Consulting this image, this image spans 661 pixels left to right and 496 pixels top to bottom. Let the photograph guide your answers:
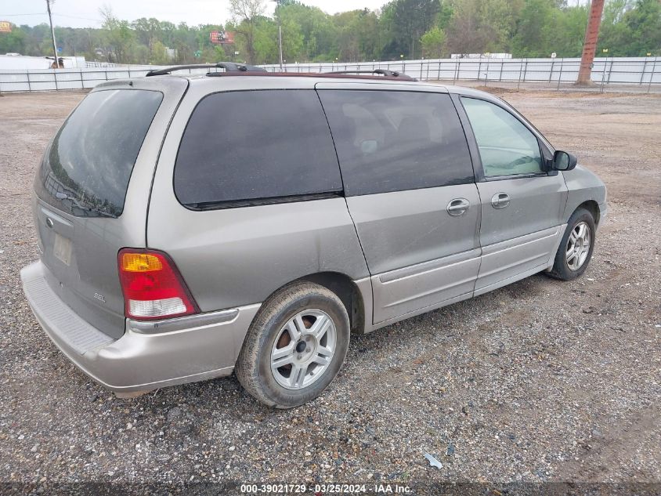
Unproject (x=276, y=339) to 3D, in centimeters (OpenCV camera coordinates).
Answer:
(-29, 49, 267)

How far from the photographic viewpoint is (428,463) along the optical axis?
8.15 feet

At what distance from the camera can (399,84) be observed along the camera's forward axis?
331 centimetres

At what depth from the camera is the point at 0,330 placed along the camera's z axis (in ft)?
12.0

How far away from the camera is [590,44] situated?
38.1 m

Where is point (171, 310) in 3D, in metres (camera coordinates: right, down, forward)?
(-0.74, 0.29, 2.30)

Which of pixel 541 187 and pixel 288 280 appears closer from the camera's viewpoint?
pixel 288 280

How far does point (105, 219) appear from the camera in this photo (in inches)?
91.5

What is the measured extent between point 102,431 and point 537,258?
3.50 metres

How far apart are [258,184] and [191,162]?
355mm

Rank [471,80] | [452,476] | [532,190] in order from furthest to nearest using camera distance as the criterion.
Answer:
1. [471,80]
2. [532,190]
3. [452,476]

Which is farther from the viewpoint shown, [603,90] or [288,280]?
[603,90]

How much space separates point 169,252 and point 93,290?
539 mm

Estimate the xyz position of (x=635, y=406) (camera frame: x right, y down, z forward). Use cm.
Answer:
(180, 94, 294)

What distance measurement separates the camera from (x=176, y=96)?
2410 millimetres

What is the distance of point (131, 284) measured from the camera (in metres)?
2.25

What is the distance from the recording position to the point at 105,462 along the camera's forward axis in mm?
2431

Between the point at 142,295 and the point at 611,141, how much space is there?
49.4 ft

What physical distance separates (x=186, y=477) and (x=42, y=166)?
204 centimetres

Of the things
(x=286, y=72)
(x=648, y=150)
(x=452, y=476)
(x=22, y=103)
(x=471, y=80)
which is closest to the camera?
(x=452, y=476)

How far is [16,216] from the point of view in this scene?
6.78 metres

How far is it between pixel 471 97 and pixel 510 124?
0.50m

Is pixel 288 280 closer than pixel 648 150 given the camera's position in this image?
Yes
